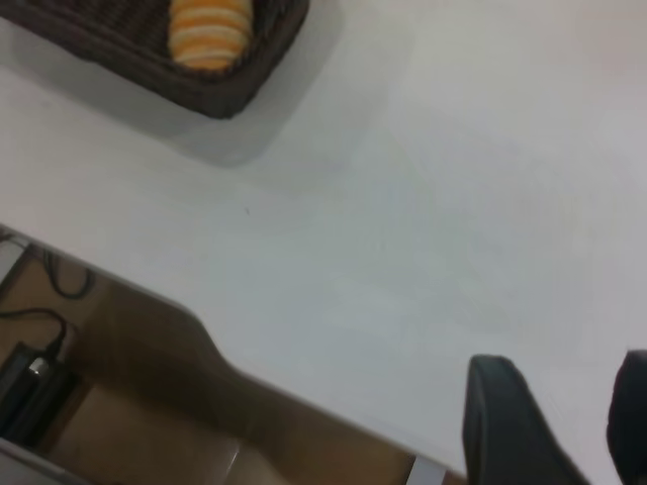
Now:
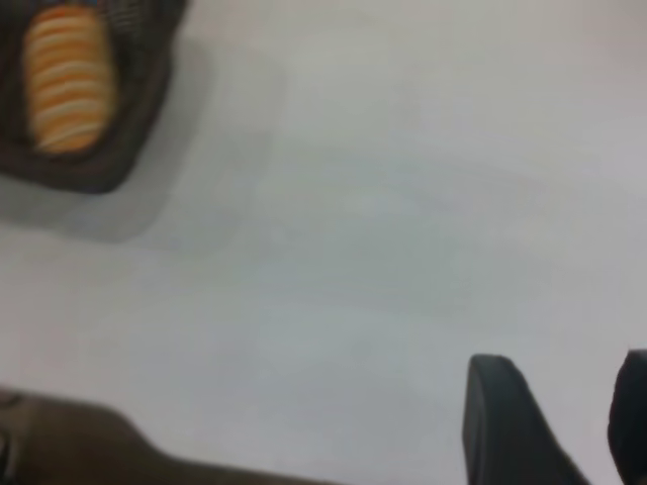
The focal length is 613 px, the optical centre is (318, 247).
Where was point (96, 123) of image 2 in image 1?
[231, 51]
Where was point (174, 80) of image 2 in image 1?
[305, 26]
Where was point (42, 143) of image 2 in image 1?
[178, 59]
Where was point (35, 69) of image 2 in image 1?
out of view
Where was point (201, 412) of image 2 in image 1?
[268, 336]
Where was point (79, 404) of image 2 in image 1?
[162, 302]
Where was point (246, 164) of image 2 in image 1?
[356, 119]
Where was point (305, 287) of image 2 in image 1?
[387, 247]
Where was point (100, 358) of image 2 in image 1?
[189, 266]
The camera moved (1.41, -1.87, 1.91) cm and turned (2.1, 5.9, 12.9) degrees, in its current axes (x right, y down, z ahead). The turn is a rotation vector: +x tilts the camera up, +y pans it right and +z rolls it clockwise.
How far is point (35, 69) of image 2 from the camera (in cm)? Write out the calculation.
Match in image 1: out of view, so can't triangulate
Depth by eye ≈ 44.9 cm
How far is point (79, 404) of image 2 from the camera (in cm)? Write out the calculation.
Match in image 1: (162, 302)
Lens distortion: small
Without the rotation = (162, 302) rotated by (-2.1, -5.9, -12.9) degrees = (112, 369)
Shift in y = 369 - 404 = -35 px
Pixels from centre = 369 - 247 = 122 px
Depth = (focal length × move down - pixels from centre × move ahead) / shift = (613 × (-1.87) - 122 × 1.91) / (-35) = (-1146.31 - 233.02) / (-35) = -1379.33 / (-35) = 39.4 cm
